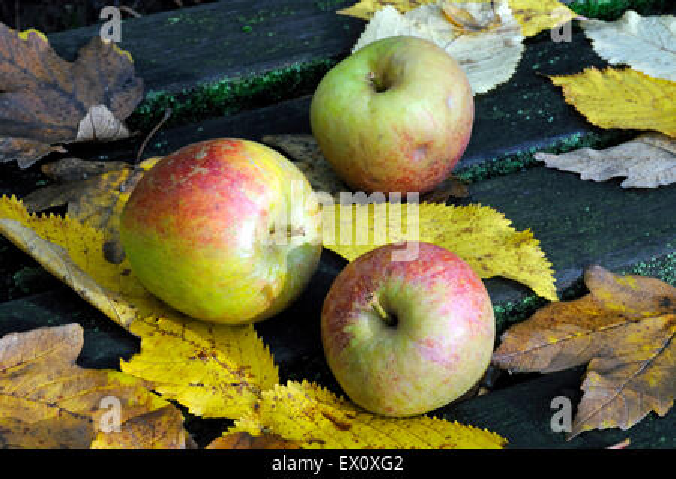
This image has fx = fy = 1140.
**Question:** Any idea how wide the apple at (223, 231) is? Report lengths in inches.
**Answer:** 3.1 in

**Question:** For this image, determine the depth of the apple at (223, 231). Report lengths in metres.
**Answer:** 0.432 m

